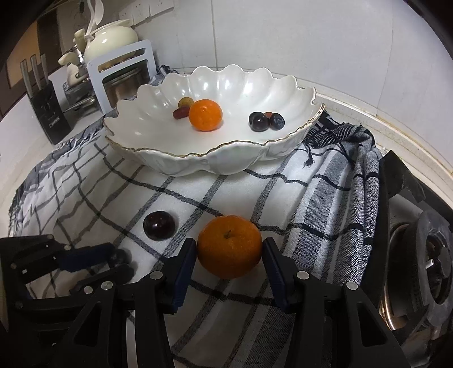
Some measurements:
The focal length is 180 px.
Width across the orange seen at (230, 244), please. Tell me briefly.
Looks like 4 centimetres.

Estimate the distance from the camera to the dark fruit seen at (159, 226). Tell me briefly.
Roughly 13 centimetres.

